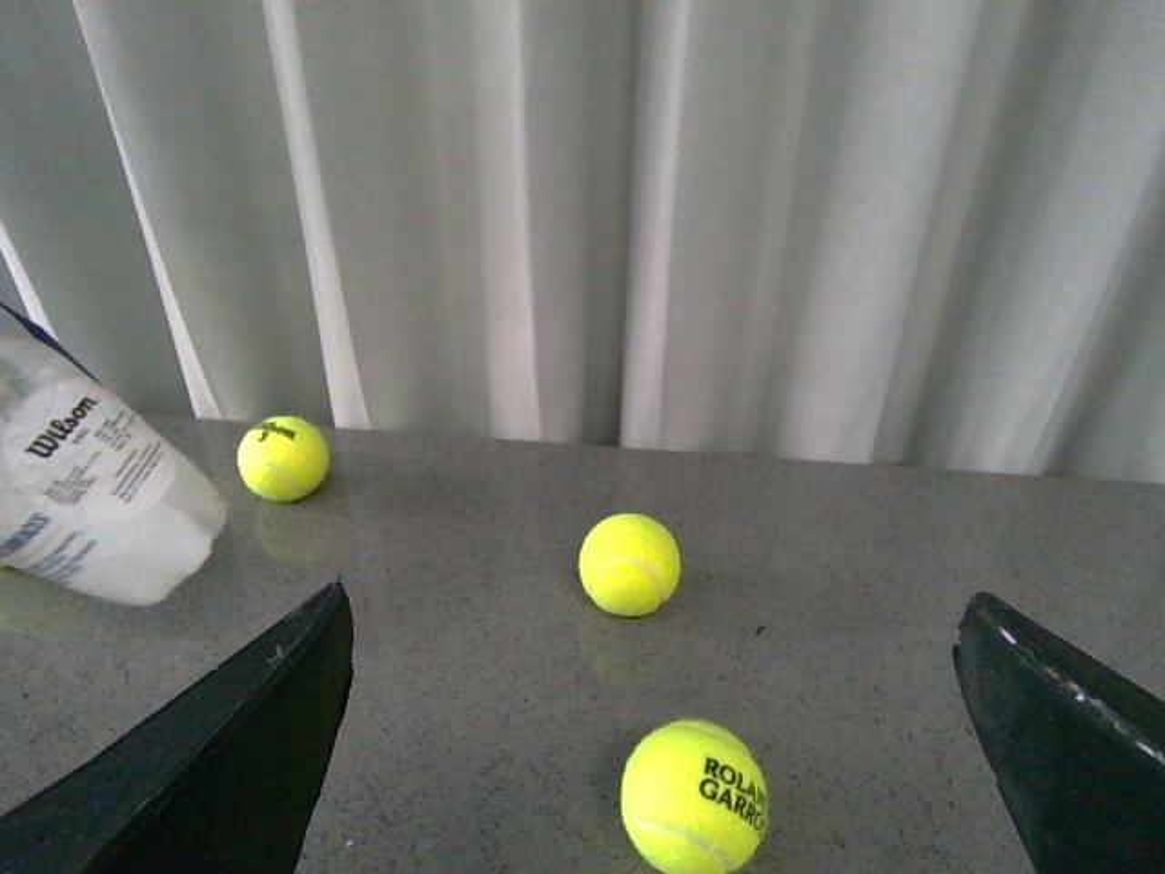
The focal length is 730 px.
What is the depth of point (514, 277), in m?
0.615
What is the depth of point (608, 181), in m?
0.604
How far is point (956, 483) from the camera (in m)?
0.655
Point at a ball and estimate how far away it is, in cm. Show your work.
Pixel: (694, 782)
Opposite edges: (621, 796), (767, 796)
Size in pixels = 767 - 621 = 146 px
Real size ~ 6.6 cm
Depth = focal length * real size / size in pixels = 730 * 6.6 / 146 = 33.0 cm
